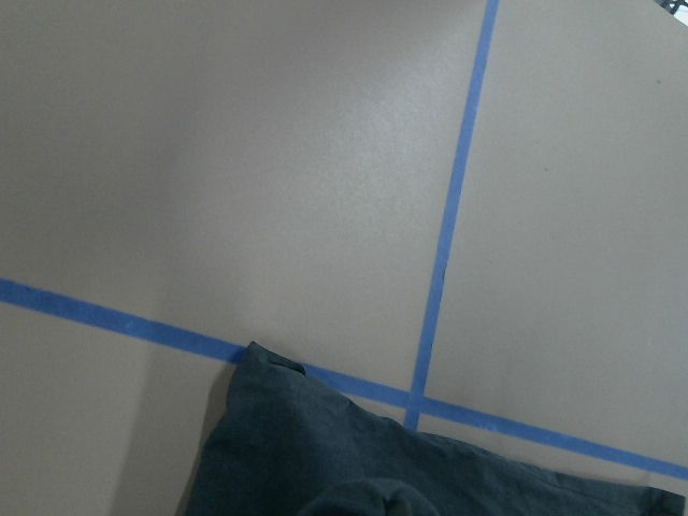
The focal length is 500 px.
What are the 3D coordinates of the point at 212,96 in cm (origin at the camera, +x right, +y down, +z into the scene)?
(-7.3, -9.1, 27.6)

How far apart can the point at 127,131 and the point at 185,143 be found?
0.029 m

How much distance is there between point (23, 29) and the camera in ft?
0.795

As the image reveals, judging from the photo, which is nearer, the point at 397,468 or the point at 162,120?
the point at 162,120

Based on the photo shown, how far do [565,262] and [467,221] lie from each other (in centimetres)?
9.1

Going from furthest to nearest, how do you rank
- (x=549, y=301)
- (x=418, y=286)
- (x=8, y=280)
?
(x=549, y=301)
(x=418, y=286)
(x=8, y=280)

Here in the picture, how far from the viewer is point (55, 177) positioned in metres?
0.240

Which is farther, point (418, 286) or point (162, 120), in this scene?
point (418, 286)

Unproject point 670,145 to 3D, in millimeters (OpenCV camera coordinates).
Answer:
(286, -101, 437)

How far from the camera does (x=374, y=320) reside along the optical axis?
299 mm

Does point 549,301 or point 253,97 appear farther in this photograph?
point 549,301

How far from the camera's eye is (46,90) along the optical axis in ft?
0.798

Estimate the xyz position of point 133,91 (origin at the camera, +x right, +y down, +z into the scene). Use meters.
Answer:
(-0.110, -0.088, 0.260)

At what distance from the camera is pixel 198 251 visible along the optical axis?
0.263 metres

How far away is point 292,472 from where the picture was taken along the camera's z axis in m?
0.247

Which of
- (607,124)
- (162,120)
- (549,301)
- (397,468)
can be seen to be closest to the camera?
(162,120)

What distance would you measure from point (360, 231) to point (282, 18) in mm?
136

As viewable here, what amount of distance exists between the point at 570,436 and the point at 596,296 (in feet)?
0.346

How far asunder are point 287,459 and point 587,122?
13.33 inches

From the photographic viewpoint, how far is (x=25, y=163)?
236mm

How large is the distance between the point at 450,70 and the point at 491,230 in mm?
115

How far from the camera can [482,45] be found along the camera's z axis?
361 mm

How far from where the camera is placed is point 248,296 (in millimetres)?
270
